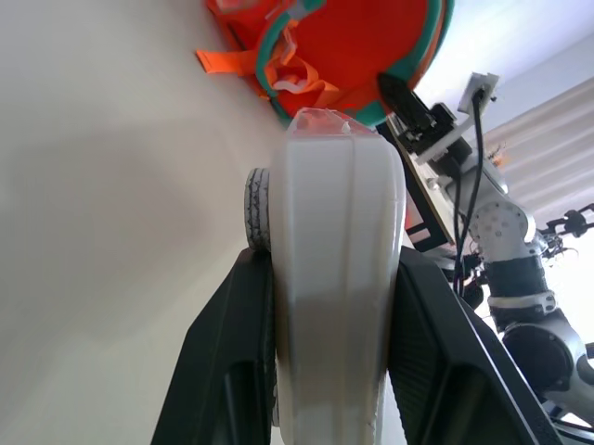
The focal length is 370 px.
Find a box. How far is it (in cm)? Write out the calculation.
Location: (334, 233)
Opposite edges: (275, 276), (395, 276)
Span in the image = 395 - 275 = 120 px
True span ≈ 2.3 cm
Distance from the camera = focal length · true span / span in the image = 370 · 2.3 / 120 = 7.1 cm
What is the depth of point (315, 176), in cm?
6.6
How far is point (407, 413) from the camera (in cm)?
6.6
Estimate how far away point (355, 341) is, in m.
0.072
